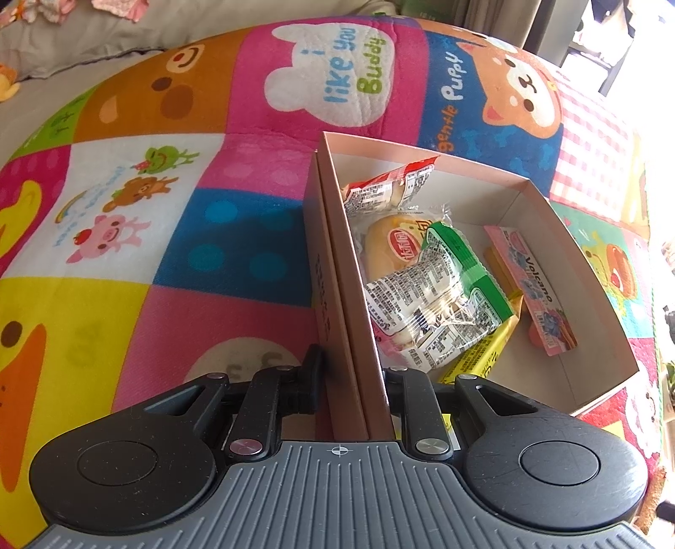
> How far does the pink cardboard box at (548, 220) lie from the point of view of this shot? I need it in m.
0.219 meters
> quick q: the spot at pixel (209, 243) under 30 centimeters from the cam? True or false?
true
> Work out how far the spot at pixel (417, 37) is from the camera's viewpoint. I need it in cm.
26.8 centimeters
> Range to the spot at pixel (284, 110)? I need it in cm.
27.9 centimeters
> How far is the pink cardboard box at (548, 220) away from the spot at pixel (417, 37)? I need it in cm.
24.1 centimeters
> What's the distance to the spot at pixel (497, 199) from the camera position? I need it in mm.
248 millimeters
